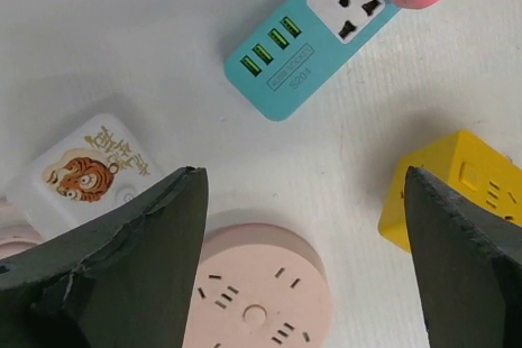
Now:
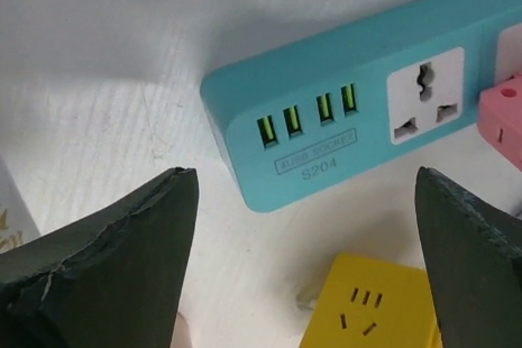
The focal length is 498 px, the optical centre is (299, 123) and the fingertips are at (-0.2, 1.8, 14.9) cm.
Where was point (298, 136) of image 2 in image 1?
[271, 61]
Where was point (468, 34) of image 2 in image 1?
out of view
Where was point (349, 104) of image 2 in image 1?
[295, 30]
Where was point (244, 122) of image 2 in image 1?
[232, 65]
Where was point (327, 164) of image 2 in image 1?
[304, 73]
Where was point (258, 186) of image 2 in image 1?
[266, 103]
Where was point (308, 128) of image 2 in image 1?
[275, 54]
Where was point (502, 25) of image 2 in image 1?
out of view
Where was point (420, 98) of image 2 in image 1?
[342, 5]
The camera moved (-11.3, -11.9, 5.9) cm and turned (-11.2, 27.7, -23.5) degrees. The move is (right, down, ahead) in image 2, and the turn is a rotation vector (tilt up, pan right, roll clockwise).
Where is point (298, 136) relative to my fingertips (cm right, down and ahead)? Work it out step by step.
Match in image 1: (271, 61)
Lens distortion: small
With the camera's turn undone = (271, 61) rotated by (11.2, -27.7, 23.5) degrees = (58, -122)
Parallax in y = -122 - 136 = -258 px
Pixels from centre = -122 - 123 = -245 px
Depth = (focal length · move down - pixels from centre · move ahead) / parallax = (498 · (-11.9) - (-245) · 5.9) / (-258) = (-5926.2 - (-1445.5)) / (-258) = -4480.7 / (-258) = 17.4 cm
Right of the camera = (x - centre x) · depth / focal length = (298 - 299) · 17.4 / 498 = 0.0 cm
Down from the camera = (y - centre y) · depth / focal length = (136 - 123) · 17.4 / 498 = 0.5 cm
Offset = (right, down, depth) - fingertips = (0.0, 0.5, 17.4) - (-0.2, 1.8, 14.9) = (0.2, -1.3, 2.5) cm
Between the fingers? no
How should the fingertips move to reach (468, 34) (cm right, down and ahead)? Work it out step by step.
Match in image 1: out of view, so can't triangulate
Depth by eye ≈ 18.2 cm
Right of the camera = (x - centre x) · depth / focal length = (468 - 299) · 18.2 / 498 = 6.2 cm
Down from the camera = (y - centre y) · depth / focal length = (34 - 123) · 18.2 / 498 = -3.3 cm
Offset = (right, down, depth) - fingertips = (6.2, -3.3, 18.2) - (-0.2, 1.8, 14.9) = (6.4, -5.1, 3.3) cm
Between the fingers? no
